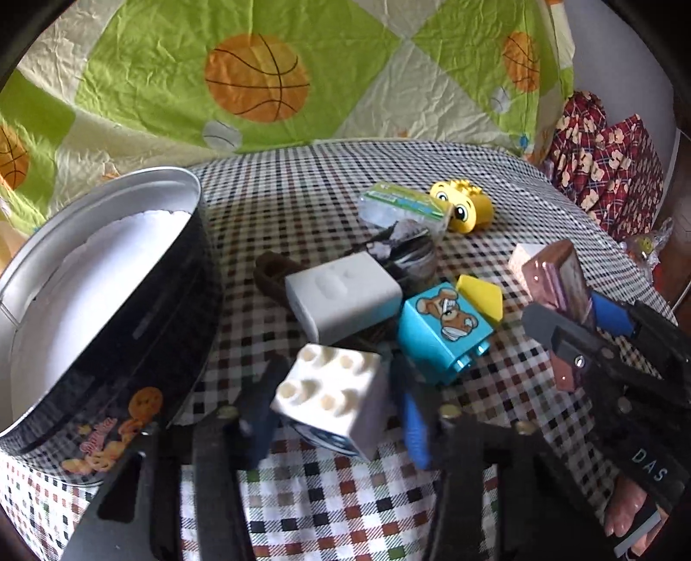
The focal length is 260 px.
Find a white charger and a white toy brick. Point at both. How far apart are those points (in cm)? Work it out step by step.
White charger: pixel (341, 298), depth ≈ 11.9 cm
White toy brick: pixel (333, 401), depth ≈ 8.1 cm
Offset in the image plane ≈ 3.3 cm
Depth offset = 11.9 − 8.1 = 3.8 cm
Distance = √(offset in the image plane² + depth offset²) = √(3.3² + 3.8²) = 5.0 cm
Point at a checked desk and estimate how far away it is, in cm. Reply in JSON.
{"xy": [328, 496], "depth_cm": 8.9}
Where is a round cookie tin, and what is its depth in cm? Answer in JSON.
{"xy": [130, 328], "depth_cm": 7.6}
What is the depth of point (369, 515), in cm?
8.3
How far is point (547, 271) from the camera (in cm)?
9.0
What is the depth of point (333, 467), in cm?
9.9
